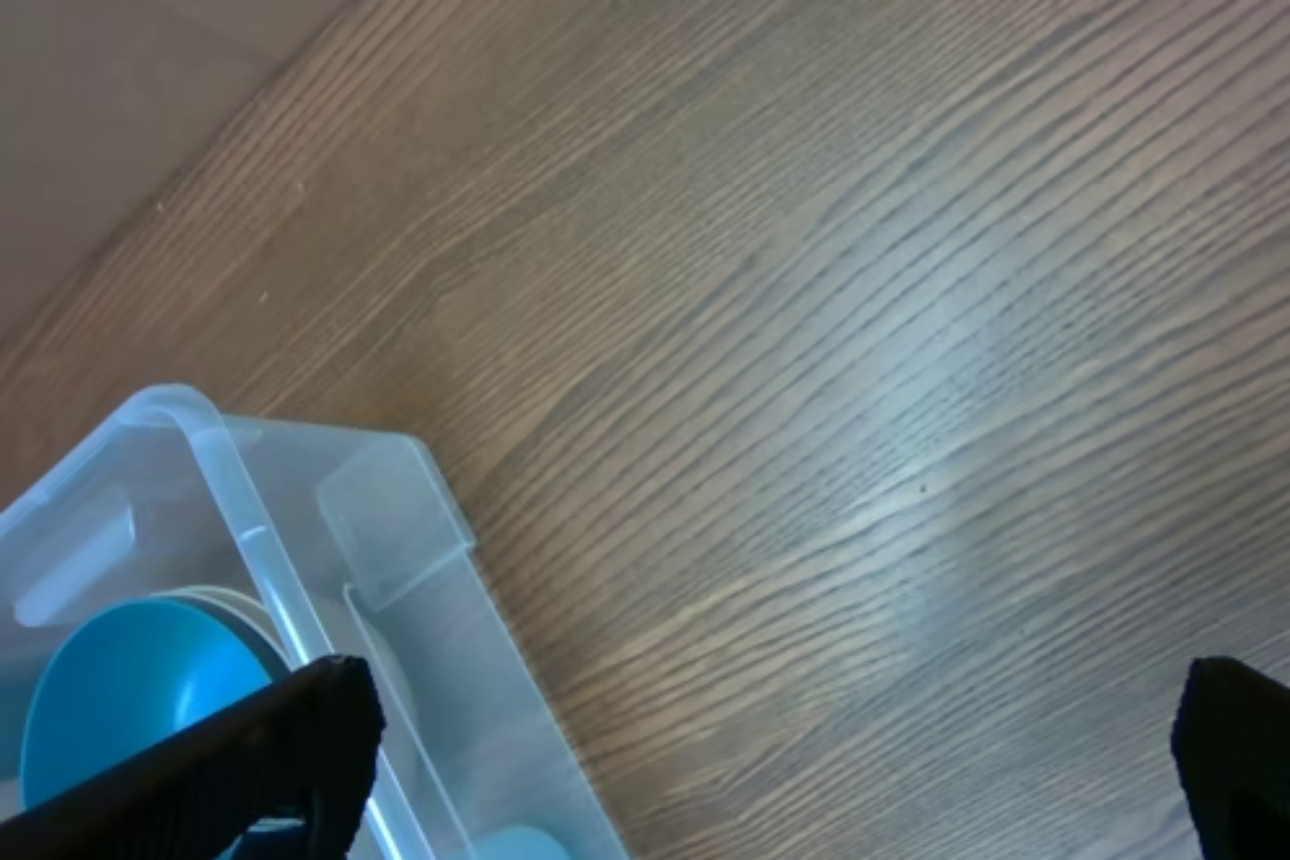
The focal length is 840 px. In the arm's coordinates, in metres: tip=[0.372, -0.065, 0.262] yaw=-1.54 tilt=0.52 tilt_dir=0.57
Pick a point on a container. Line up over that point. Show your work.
Container: pixel (371, 542)
Going straight down, the gripper lands at: (948, 490)
Offset right in the image ≈ -0.297 m
Offset up in the image ≈ -0.039 m
Image right, in the arm's axes = (cos(yaw), sin(yaw)) = (cos(-1.54), sin(-1.54)) = (0.031, -1.000)
Image up, in the arm's axes = (-sin(yaw), cos(yaw)) = (1.000, 0.031)
Move = offset right * image right + offset up * image up = -0.297 * (0.031, -1.000) + (-0.039) * (1.000, 0.031) = (-0.048, 0.296) m
Goal = tip + move = (0.372, -0.065) + (-0.048, 0.296) = (0.324, 0.231) m
Distance to move = sqrt((-0.048)^2 + 0.296^2) = 0.300 m
Already lined up (within 0.02 m)? 0.300 >= 0.02, so no
